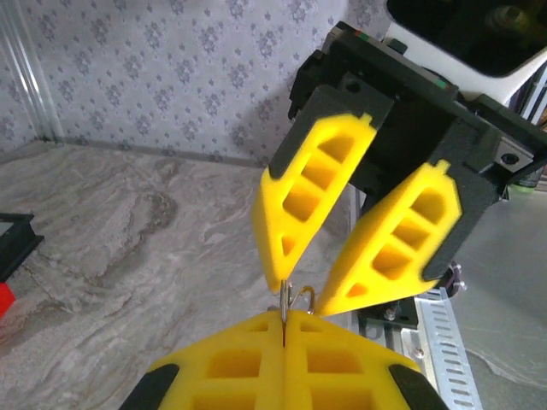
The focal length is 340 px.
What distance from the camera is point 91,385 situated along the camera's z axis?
0.325 m

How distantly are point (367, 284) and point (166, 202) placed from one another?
1.712 feet

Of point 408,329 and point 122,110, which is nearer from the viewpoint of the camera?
point 408,329

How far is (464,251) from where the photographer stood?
1.684ft

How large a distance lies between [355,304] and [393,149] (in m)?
0.070

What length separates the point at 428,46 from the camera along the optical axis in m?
0.126

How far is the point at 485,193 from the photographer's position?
11.4 cm

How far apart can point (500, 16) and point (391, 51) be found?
0.132 feet

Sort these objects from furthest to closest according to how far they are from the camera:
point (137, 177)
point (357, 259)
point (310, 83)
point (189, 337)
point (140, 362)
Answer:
point (137, 177), point (189, 337), point (140, 362), point (310, 83), point (357, 259)

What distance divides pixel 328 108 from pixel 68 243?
50.0cm

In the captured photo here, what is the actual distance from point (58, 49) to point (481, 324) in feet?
3.010

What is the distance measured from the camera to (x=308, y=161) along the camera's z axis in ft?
0.379

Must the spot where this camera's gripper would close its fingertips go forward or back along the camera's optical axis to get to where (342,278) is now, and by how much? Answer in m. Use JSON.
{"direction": "forward", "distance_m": 0.019}

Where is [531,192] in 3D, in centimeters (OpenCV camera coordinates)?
(50.6, -2.6, 66.1)

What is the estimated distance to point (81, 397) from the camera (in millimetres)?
315

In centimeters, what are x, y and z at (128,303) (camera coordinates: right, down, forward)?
(-18.1, 11.9, 40.6)

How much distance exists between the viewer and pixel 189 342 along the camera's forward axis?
0.369 m

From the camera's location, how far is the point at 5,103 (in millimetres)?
715

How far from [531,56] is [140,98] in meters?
0.778

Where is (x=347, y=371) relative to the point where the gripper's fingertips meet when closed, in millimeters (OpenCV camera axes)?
(14, 1, -21)

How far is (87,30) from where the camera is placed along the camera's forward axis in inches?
26.79

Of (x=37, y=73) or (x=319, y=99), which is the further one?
(x=37, y=73)

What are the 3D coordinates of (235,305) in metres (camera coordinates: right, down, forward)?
(-0.052, 0.123, 0.412)

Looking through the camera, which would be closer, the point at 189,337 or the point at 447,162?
the point at 447,162

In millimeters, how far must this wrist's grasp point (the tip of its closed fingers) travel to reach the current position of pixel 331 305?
24

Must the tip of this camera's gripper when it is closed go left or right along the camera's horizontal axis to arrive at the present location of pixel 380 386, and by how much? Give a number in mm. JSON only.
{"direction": "right", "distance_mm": 16}

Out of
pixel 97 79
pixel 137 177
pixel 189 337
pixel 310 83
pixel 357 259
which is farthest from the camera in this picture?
pixel 97 79
